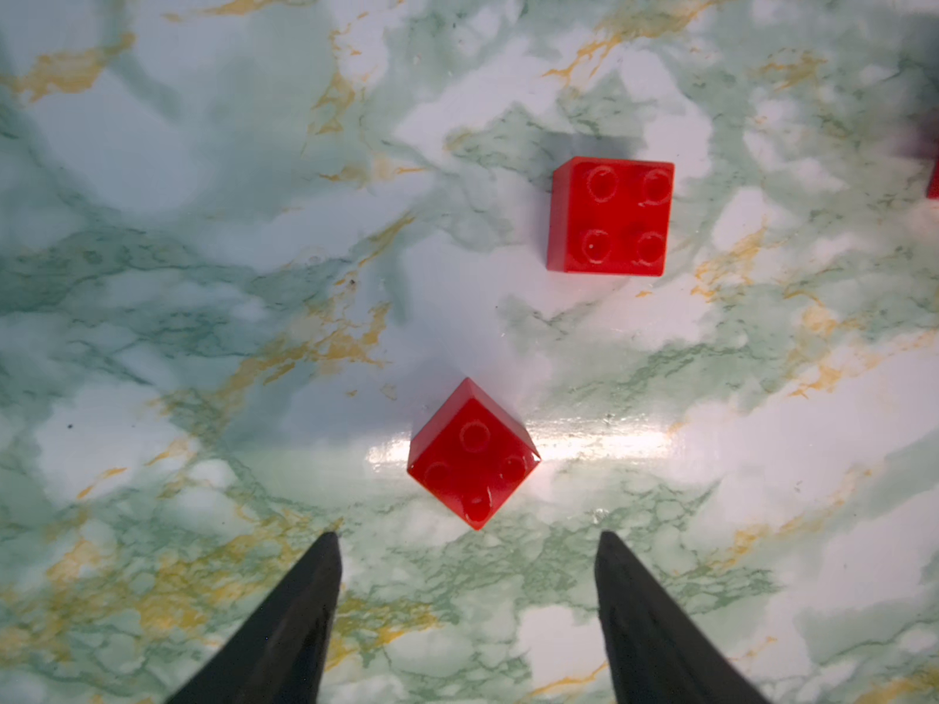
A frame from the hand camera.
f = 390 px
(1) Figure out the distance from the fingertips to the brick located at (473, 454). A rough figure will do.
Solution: 0.03 m.
